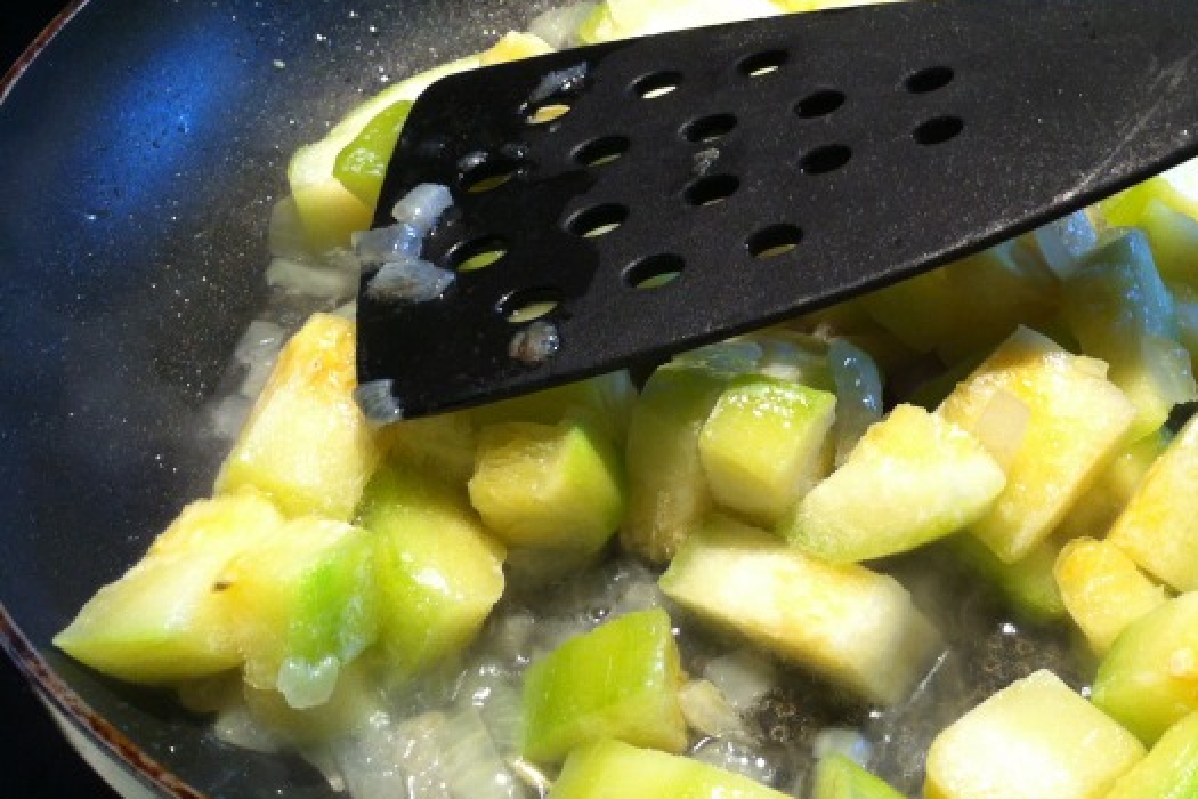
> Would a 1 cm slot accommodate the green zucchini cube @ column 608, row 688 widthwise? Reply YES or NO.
NO
